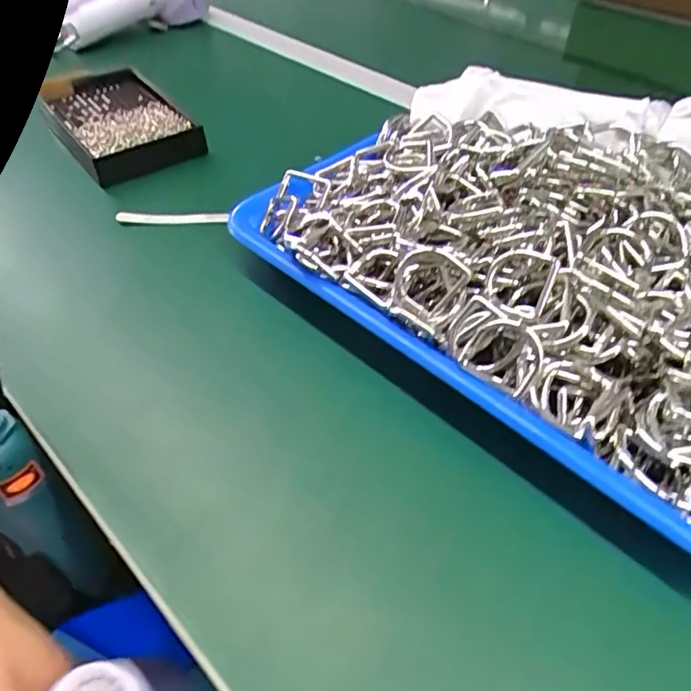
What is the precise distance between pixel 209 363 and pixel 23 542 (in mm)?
171

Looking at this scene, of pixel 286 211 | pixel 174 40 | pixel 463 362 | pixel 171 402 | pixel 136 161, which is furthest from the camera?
pixel 174 40

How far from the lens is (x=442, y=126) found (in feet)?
1.248

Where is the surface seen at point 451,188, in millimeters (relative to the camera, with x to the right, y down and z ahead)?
(61, -90, 312)

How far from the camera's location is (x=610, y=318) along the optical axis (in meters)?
0.251

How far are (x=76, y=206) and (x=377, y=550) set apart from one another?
0.355 meters

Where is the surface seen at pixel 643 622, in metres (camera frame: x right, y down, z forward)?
(0.187, 0.174, 0.341)

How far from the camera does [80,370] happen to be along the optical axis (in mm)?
461

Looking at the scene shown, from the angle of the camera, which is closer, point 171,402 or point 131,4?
point 171,402

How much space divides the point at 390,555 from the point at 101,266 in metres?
0.321

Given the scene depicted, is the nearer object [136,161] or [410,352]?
[410,352]

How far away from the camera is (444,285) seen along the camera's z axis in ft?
0.954

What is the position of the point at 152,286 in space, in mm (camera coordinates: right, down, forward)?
(-150, -46, 421)

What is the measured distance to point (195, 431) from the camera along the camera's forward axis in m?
0.454

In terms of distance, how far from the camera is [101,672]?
306 mm

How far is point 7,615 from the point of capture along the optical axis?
0.330 meters

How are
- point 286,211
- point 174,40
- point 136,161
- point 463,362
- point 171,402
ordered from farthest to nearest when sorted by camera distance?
point 174,40 → point 171,402 → point 136,161 → point 286,211 → point 463,362

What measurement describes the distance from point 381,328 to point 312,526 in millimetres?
229

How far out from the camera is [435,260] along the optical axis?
27.4 cm

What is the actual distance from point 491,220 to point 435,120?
13.9cm

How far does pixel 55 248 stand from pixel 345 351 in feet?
0.931

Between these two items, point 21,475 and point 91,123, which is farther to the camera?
point 91,123

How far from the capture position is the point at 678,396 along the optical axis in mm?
240
